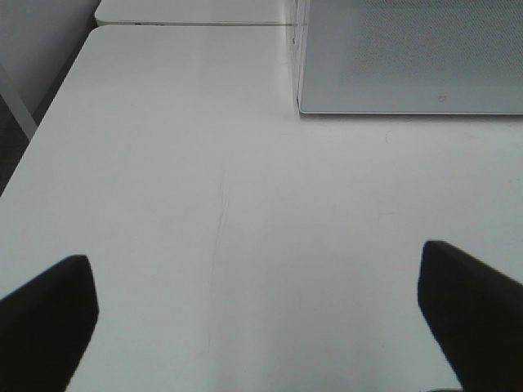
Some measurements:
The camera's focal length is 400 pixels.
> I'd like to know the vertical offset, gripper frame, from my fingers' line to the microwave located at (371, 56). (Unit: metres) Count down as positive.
-0.038
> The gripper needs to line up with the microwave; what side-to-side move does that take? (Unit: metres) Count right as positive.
0.132
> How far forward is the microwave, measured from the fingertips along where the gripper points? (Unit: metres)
0.377
